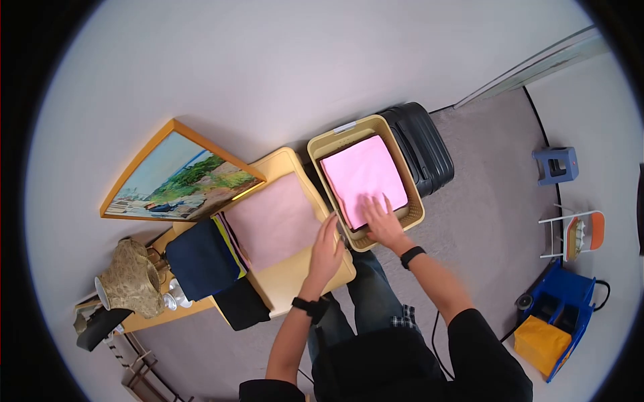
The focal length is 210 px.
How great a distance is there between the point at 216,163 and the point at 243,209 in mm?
264

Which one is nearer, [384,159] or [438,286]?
[438,286]

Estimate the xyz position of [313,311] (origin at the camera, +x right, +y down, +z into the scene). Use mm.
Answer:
(-58, 224, 413)

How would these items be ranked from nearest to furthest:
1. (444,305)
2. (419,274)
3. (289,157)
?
(444,305), (419,274), (289,157)

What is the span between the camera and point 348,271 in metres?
0.65

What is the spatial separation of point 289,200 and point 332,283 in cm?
30.3

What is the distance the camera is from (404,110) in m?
0.66

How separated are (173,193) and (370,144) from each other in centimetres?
56.4

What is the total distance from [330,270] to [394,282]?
101.1cm

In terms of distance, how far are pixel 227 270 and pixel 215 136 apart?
0.36m

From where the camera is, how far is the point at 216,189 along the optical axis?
47.8cm

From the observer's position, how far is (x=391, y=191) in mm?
627

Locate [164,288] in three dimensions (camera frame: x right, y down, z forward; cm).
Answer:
(-89.1, 39.7, 70.5)

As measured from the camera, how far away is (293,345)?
328 mm

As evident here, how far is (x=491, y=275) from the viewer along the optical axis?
1.37 metres

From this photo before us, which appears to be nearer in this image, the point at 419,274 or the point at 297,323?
the point at 297,323

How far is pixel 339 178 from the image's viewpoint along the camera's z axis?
0.60 m

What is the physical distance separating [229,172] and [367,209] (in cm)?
37.1

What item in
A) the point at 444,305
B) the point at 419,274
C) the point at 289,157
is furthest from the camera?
the point at 289,157

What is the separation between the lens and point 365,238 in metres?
0.67

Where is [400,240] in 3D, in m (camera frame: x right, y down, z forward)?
(0.150, 0.076, 0.495)

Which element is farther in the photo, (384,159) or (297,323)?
(384,159)

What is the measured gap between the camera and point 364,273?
87.8 cm
